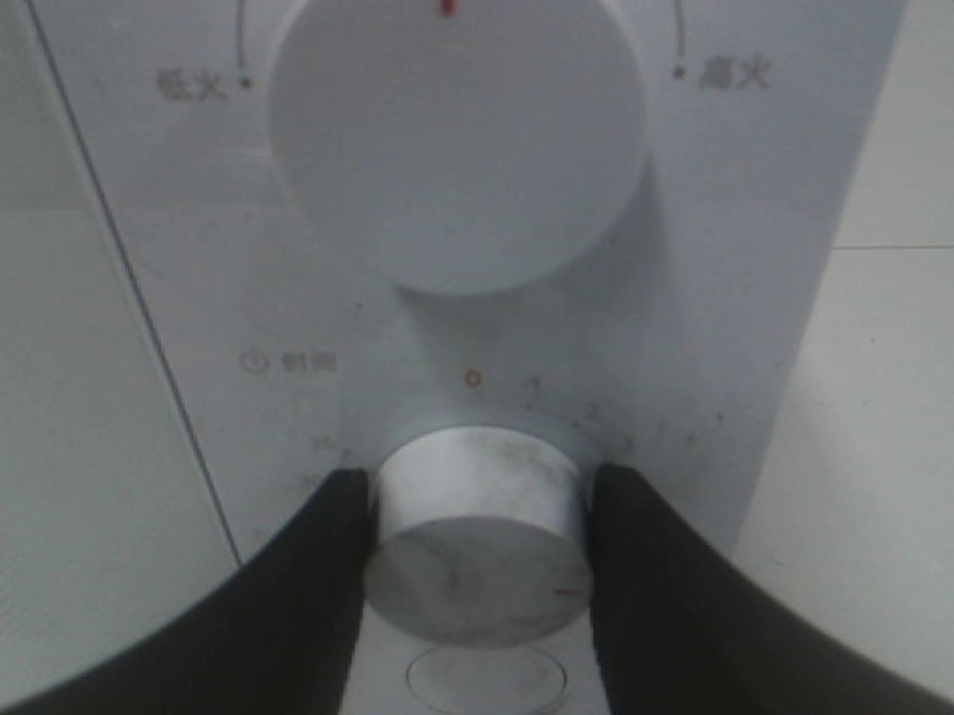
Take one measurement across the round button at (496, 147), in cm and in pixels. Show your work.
Physical size ≈ 3.6 cm
Opposite edges: (272, 147), (644, 147)
Apparent size = 644 − 272 = 372 px
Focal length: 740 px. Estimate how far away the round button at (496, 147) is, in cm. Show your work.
Distance from the camera = focal length × physical size ÷ apparent size = 740 × 3.6 ÷ 372 = 7.2 cm
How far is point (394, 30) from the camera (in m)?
0.065
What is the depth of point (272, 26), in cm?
8.1
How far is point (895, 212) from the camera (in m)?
0.421
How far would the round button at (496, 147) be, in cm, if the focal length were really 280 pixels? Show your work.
Distance from the camera = focal length × physical size ÷ apparent size = 280 × 3.6 ÷ 372 = 2.7 cm
